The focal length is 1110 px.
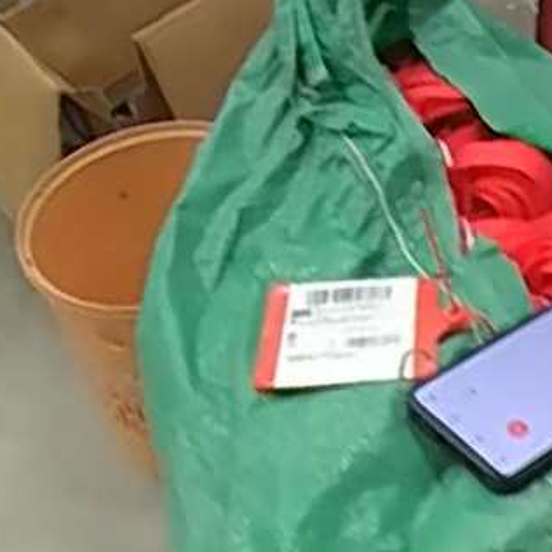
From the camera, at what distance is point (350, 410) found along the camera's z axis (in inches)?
23.30

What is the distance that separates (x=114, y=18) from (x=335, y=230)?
2.195ft

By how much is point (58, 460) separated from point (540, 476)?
672 mm

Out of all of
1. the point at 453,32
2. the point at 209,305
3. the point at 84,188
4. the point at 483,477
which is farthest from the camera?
the point at 84,188

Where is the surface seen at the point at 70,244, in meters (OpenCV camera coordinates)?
(-0.197, -0.032, 1.098)

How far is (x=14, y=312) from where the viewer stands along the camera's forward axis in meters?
1.367

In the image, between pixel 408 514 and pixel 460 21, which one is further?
pixel 460 21

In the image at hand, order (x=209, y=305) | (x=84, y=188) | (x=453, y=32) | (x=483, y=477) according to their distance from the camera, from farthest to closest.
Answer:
(x=84, y=188) > (x=453, y=32) > (x=209, y=305) > (x=483, y=477)

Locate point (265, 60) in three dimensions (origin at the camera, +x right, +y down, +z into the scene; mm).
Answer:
(-8, -151, 769)

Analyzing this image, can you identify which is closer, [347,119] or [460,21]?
[347,119]

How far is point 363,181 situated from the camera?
2.303ft

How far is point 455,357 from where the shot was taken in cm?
59.7

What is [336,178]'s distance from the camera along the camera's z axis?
28.27 inches

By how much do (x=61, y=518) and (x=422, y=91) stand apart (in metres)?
0.556

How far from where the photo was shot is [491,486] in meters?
0.533

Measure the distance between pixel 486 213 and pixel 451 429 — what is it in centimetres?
19.9

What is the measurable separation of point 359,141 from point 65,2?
0.622 metres

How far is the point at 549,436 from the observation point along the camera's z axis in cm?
54.9

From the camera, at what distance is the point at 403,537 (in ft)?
1.841

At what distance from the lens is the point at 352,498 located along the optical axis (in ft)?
1.870

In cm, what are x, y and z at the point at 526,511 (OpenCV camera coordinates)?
(11.8, 11.0, 52.5)

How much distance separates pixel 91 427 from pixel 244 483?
54.0 centimetres
